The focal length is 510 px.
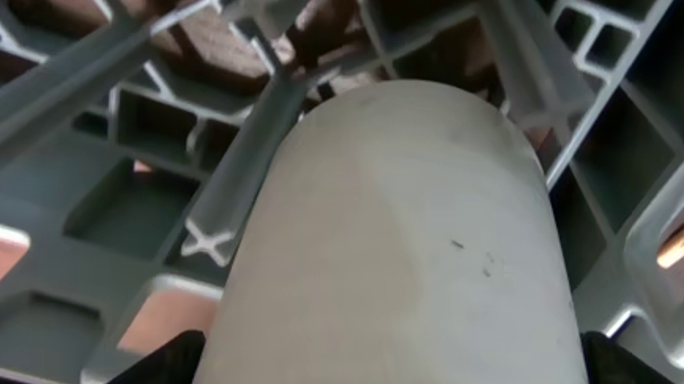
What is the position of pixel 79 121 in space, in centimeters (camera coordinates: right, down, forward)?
(-9.5, -2.6, 19.4)

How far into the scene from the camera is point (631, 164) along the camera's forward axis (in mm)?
149

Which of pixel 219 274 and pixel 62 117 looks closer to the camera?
pixel 62 117

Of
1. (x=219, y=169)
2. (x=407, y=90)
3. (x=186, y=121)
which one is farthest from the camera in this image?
(x=186, y=121)

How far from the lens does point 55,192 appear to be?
17.2 centimetres

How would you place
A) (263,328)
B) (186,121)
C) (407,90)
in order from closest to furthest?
1. (263,328)
2. (407,90)
3. (186,121)

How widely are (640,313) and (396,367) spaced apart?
0.296ft

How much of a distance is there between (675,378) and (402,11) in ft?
0.414

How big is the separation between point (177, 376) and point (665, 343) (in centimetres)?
10.0

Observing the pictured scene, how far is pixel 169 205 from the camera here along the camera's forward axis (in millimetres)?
193

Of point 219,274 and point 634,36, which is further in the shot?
point 219,274

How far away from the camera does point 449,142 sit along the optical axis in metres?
0.093

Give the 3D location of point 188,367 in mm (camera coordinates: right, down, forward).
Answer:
(-25, 28, 86)

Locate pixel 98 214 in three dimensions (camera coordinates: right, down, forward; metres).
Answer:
(-0.082, 0.008, 0.180)

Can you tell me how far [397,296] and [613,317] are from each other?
8.9cm

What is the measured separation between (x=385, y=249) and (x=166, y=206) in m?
0.137

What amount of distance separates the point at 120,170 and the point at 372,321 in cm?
15.2

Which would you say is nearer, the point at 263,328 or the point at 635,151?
the point at 263,328

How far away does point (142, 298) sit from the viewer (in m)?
0.157

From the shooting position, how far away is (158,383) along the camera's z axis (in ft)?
0.251

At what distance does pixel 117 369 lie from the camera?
0.140 m

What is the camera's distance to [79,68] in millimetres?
140

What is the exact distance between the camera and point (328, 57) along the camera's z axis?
17.6cm
